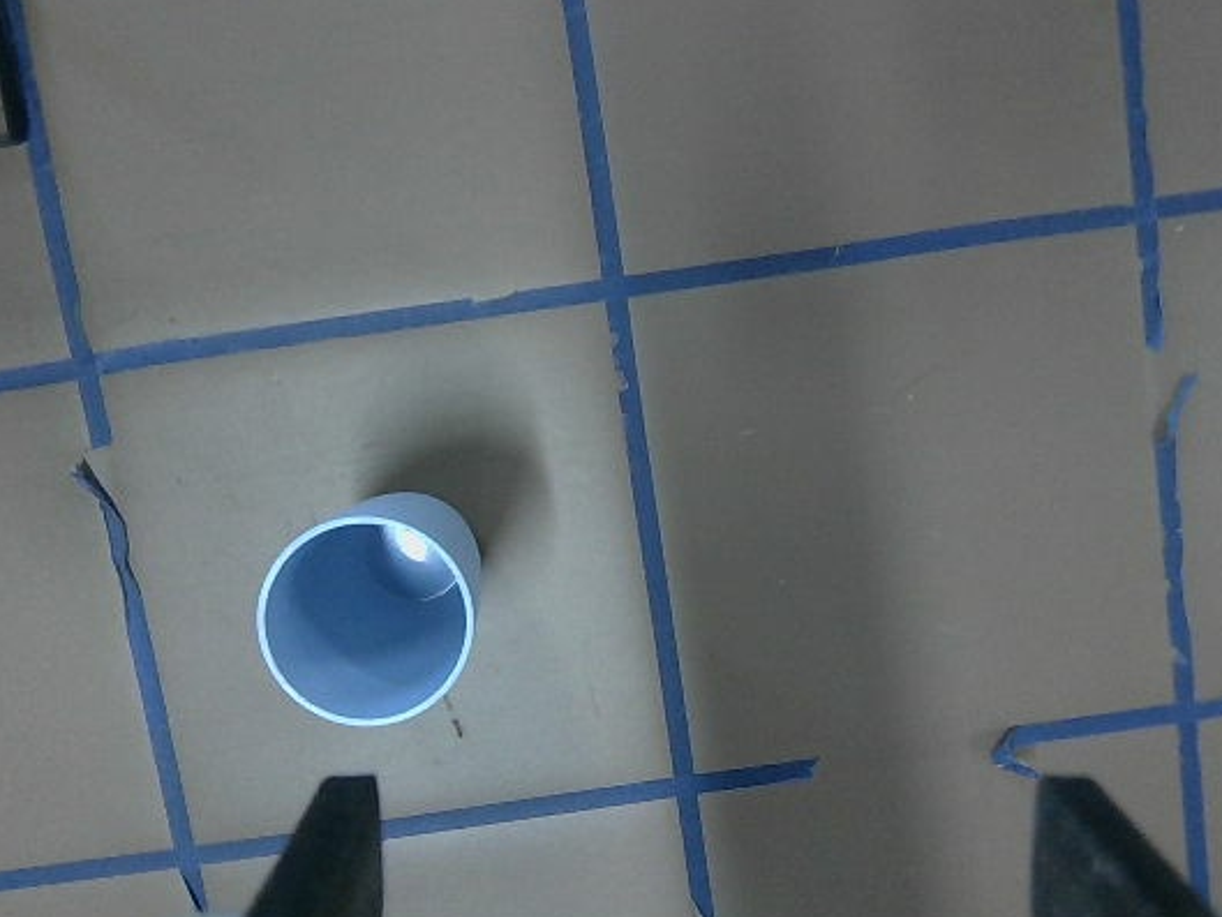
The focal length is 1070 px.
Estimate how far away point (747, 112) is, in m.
0.470
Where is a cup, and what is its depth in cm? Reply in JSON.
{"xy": [366, 610], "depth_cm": 48.3}
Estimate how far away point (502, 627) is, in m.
0.503
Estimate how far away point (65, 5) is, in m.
0.459
